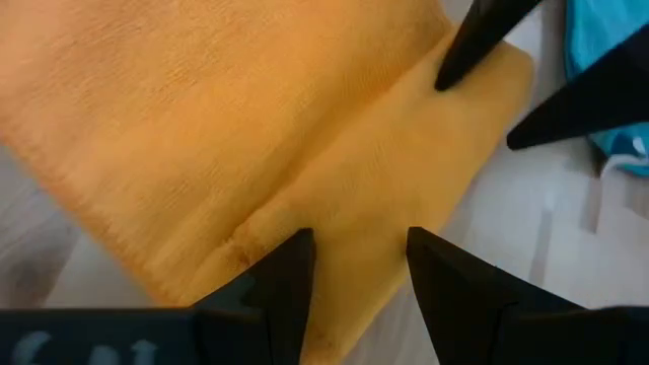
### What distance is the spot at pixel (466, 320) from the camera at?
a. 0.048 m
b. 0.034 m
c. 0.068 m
c

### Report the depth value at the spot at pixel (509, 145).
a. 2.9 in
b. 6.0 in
b

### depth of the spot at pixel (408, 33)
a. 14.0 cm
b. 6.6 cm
a

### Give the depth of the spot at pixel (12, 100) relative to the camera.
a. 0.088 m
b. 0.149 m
a

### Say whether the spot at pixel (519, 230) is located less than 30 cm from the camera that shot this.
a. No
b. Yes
b

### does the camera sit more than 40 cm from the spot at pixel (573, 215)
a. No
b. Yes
a

